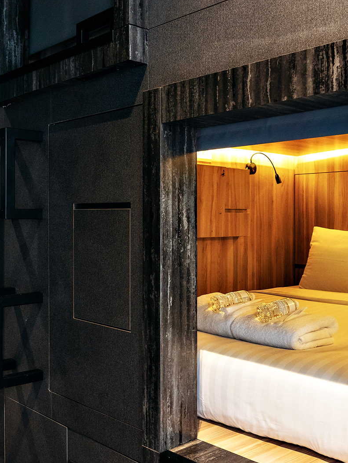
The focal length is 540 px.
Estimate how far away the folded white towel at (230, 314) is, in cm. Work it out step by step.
Endpoints: (197, 298), (255, 308)
Physical size ~ 26.6 cm
Size in pixels = sqrt((255 - 197)**2 + (308 - 298)**2) = 59 px
Distance from the camera = focal length * physical size / size in pixels = 540 * 26.6 / 59 = 243.5 cm
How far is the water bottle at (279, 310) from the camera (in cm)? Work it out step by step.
Endpoints: (255, 315), (298, 305)
Physical size ~ 19.2 cm
Size in pixels = sqrt((298 - 255)**2 + (315 - 305)**2) = 44 px
Distance from the camera = focal length * physical size / size in pixels = 540 * 19.2 / 44 = 235.6 cm
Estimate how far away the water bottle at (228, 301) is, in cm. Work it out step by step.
Endpoints: (208, 309), (253, 294)
Physical size ~ 23.6 cm
Size in pixels = sqrt((253 - 208)**2 + (309 - 294)**2) = 47 px
Distance from the camera = focal length * physical size / size in pixels = 540 * 23.6 / 47 = 271.1 cm
